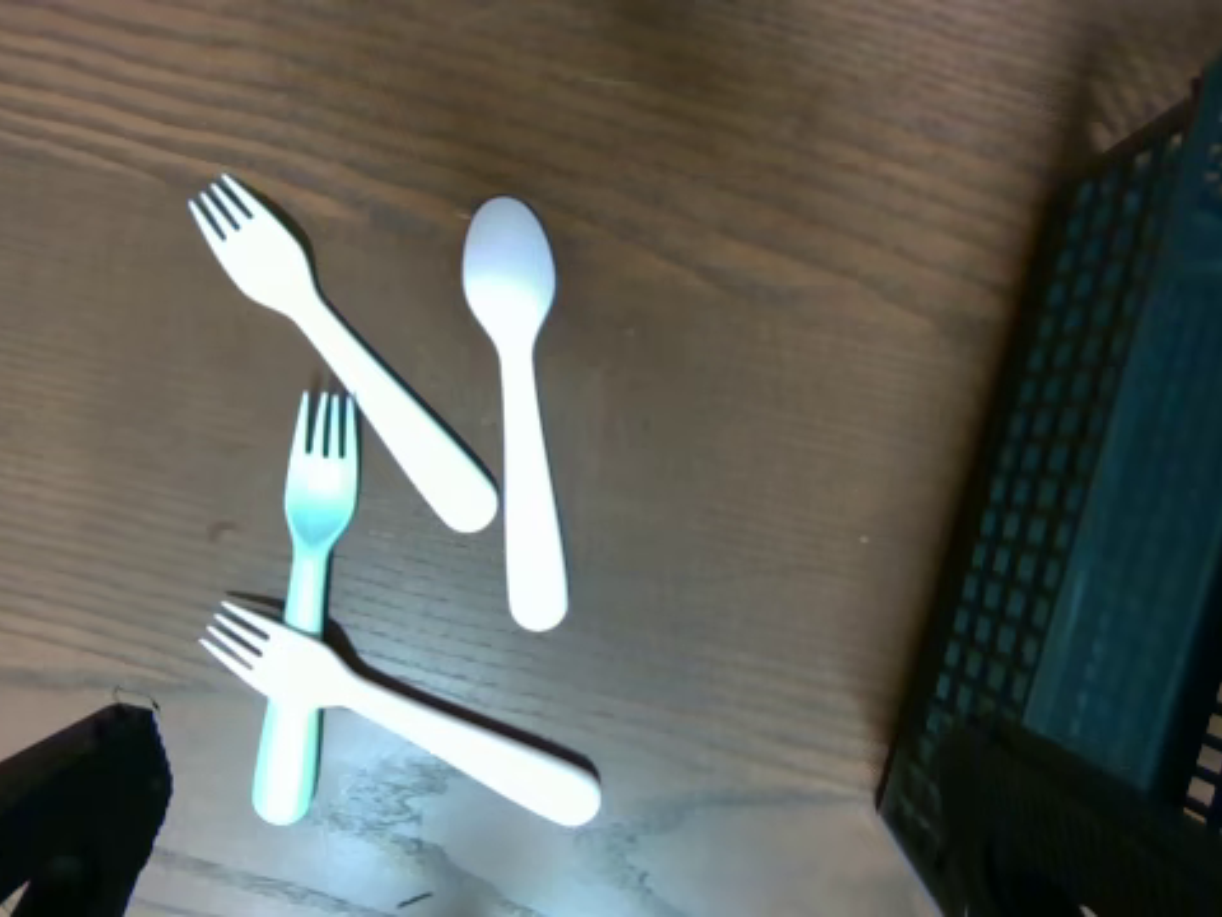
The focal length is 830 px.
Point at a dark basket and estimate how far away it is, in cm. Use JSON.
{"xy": [1139, 622], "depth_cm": 31.8}
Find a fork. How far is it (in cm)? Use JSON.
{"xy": [273, 658], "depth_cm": 30.2}
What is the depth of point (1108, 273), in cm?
26.3
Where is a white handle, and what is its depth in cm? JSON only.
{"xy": [449, 480], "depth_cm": 30.6}
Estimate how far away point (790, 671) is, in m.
0.319
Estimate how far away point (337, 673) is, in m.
0.303
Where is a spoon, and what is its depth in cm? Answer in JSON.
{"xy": [507, 243], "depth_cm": 30.4}
